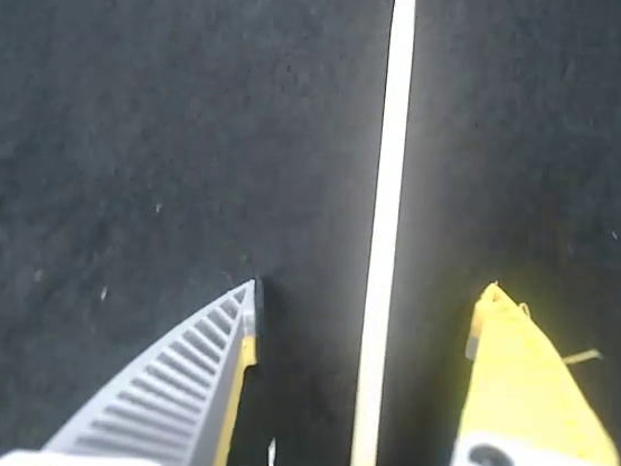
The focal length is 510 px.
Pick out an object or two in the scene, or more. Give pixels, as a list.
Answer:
- loose chopstick [388, 186]

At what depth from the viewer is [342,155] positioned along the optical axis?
148mm

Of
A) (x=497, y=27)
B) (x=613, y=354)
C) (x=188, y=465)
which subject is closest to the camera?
(x=188, y=465)

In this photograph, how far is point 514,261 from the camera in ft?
0.441

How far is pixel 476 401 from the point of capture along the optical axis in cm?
8.9

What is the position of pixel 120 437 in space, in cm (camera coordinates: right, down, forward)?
(-3.1, 3.3, 8.3)

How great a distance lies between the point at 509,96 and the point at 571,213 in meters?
0.039

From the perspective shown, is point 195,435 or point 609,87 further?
point 609,87

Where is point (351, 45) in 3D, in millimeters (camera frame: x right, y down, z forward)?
(13, -58, 157)

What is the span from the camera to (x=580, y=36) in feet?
0.507

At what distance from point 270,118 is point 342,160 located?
1.05 inches

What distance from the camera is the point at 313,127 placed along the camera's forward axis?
153 mm

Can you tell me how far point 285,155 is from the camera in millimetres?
151

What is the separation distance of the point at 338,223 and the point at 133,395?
0.069 meters

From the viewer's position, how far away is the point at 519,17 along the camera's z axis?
0.157 meters

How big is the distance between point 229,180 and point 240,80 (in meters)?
0.033

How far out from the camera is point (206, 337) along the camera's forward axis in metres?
0.109

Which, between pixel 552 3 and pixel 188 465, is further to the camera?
pixel 552 3
